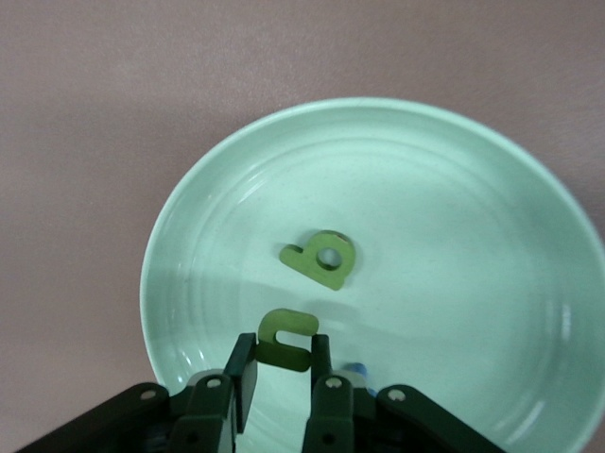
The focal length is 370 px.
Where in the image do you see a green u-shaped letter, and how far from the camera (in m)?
(275, 323), 0.155 m

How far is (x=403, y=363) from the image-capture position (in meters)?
0.178

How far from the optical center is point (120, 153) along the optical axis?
188 millimetres

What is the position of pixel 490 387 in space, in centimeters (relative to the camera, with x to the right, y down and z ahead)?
(8.7, 7.4, 17.1)

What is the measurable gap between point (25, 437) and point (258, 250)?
0.224 meters

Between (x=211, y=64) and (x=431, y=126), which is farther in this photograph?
(x=211, y=64)

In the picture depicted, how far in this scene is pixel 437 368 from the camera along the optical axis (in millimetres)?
175

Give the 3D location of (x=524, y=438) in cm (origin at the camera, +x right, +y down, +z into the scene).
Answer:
(9.7, 9.2, 16.1)

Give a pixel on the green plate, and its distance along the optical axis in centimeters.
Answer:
[492,237], 15.6 centimeters

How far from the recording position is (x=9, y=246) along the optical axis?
0.702 ft

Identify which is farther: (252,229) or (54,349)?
(54,349)

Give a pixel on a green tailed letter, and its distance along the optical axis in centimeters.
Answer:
(321,258), 17.1 centimeters

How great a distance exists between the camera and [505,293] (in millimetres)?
161

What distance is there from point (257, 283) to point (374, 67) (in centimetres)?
11.4

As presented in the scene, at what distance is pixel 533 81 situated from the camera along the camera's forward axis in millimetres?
147

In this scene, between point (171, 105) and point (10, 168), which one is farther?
point (10, 168)

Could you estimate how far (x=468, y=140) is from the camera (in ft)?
0.446

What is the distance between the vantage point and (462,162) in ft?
0.481

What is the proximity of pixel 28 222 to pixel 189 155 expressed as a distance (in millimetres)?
109

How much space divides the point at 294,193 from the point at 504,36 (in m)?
0.107
